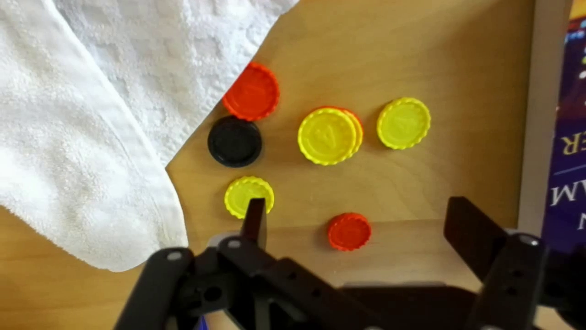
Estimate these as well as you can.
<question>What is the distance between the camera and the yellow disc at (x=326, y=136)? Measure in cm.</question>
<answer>18.4</answer>
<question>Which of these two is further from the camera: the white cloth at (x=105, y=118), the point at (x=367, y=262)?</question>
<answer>point at (x=367, y=262)</answer>
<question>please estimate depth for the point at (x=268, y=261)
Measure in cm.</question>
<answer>9.9</answer>
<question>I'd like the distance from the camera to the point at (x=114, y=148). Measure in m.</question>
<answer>0.188</answer>
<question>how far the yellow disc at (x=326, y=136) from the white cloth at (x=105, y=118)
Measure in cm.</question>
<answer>11.7</answer>
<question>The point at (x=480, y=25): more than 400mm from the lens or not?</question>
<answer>no</answer>
